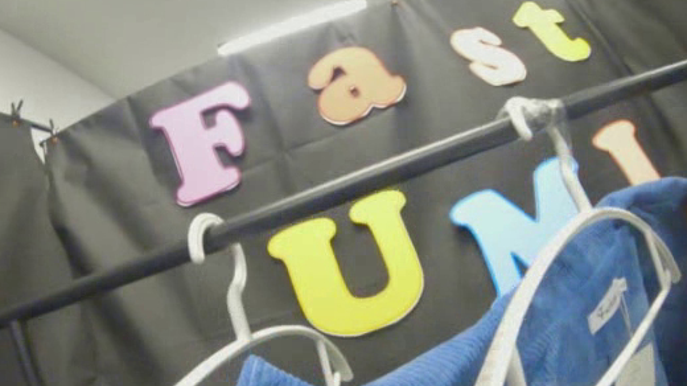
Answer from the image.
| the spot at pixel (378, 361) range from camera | 92.4 centimetres |
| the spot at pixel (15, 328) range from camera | 28.1 centimetres |
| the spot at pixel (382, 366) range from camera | 91.7 centimetres |
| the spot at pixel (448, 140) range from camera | 30.3 centimetres |
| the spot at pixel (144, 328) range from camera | 95.8 centimetres |
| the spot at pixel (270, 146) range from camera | 115.9 centimetres |
